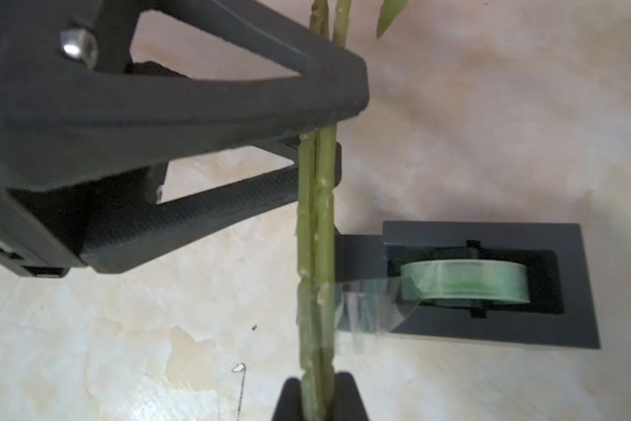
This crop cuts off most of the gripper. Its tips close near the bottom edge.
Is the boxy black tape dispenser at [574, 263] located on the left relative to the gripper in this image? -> no
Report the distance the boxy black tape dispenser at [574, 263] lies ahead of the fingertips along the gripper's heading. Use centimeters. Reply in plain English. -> Ignoring sideways offset, the boxy black tape dispenser at [574, 263] is ahead of the fingertips along the gripper's axis by 5.7 cm.
